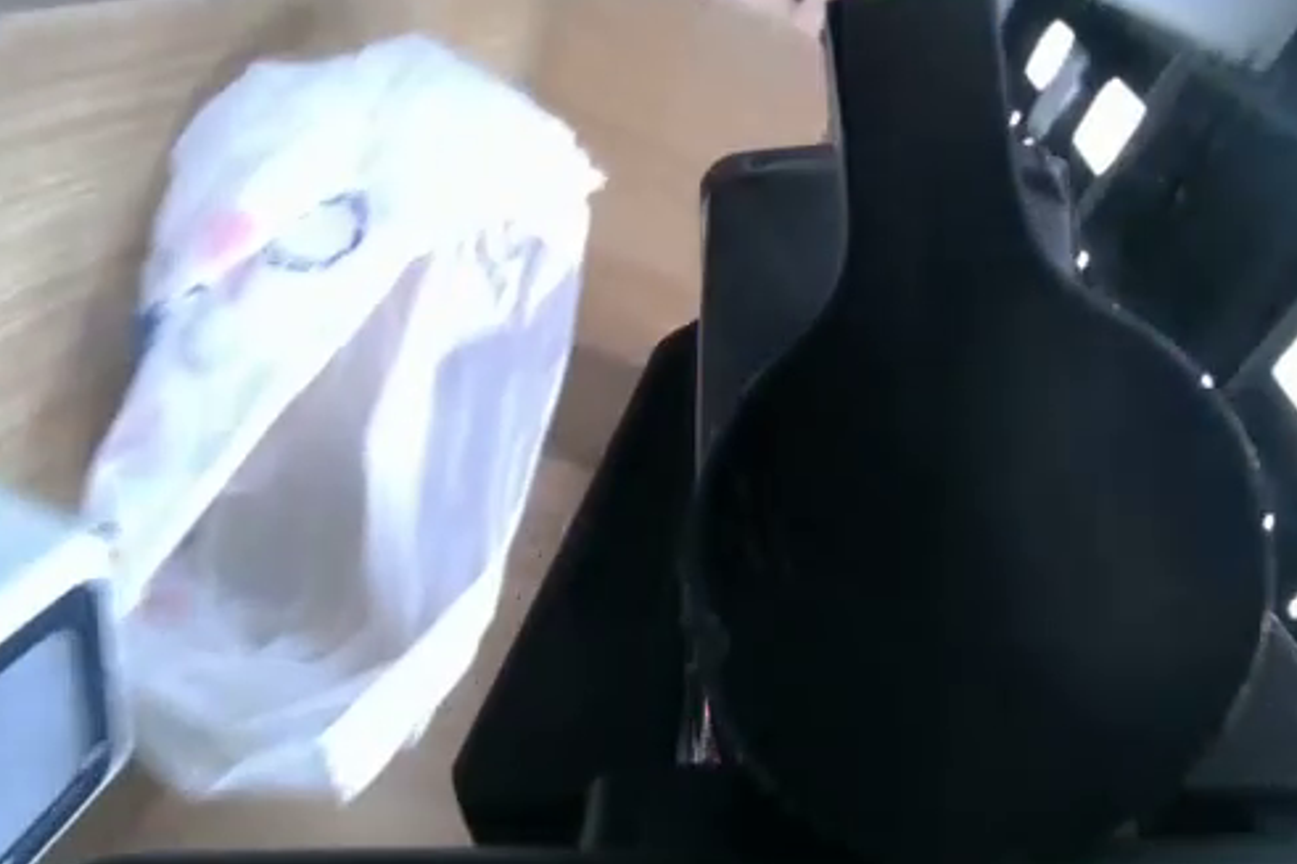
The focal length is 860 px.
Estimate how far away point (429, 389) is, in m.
0.48
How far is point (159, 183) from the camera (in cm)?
29.3
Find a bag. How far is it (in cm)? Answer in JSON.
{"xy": [318, 455], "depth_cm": 46.6}
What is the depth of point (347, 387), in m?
0.47
